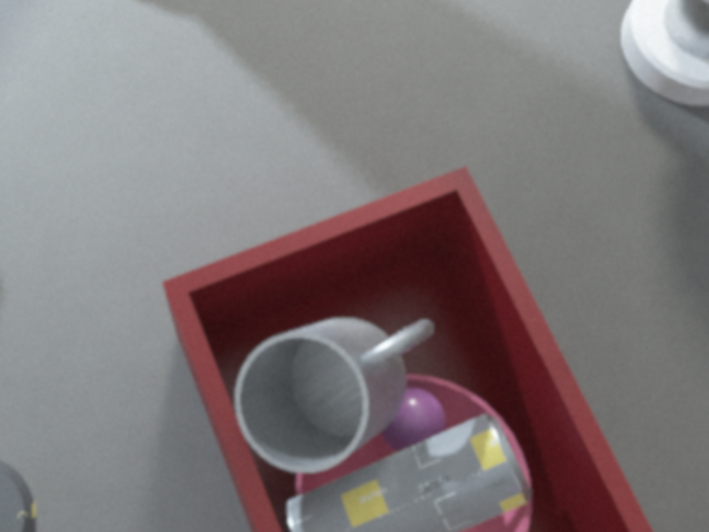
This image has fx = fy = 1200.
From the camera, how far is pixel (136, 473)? About 0.794 m from the camera.
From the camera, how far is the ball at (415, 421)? About 0.751 m from the camera.
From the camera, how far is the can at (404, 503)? About 0.681 m from the camera.
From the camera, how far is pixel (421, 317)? About 0.838 m from the camera.
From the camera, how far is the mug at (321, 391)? About 0.754 m from the camera.
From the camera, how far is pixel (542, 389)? About 0.736 m from the camera.
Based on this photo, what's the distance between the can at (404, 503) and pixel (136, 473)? Close to 0.204 m.
